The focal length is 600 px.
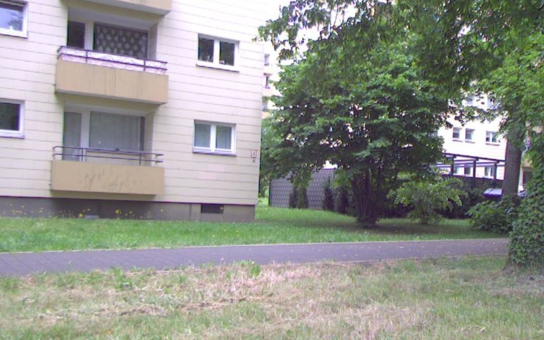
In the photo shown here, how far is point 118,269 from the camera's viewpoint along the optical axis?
7702 mm

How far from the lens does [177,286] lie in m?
6.93

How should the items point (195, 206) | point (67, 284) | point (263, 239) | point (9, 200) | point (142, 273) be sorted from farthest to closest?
1. point (195, 206)
2. point (9, 200)
3. point (263, 239)
4. point (142, 273)
5. point (67, 284)

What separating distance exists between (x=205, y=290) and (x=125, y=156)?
42.1ft

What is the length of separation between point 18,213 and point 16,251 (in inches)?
306

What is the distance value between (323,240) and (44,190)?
8.48m

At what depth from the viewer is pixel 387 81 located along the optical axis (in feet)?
55.1

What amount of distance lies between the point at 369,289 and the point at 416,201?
16100mm

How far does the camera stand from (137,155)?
19.2m

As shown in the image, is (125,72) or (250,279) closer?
(250,279)

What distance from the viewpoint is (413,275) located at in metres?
8.26

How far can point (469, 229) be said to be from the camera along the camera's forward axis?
1870 centimetres

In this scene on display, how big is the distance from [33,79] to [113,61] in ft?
7.28

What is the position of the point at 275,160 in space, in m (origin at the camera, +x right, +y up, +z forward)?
(0.12, 0.30, 21.02)

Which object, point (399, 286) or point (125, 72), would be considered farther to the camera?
point (125, 72)

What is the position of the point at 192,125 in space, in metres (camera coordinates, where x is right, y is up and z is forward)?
(-2.46, 1.32, 19.14)

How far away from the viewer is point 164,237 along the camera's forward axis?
12034 millimetres

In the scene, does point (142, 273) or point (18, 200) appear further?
point (18, 200)

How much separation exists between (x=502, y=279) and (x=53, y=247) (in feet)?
23.8

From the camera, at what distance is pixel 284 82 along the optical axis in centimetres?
1747

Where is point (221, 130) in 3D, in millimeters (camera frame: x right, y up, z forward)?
(-1660, 1232, 20159)

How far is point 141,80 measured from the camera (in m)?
17.7

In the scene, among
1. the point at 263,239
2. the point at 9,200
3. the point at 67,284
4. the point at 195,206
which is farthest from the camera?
the point at 195,206
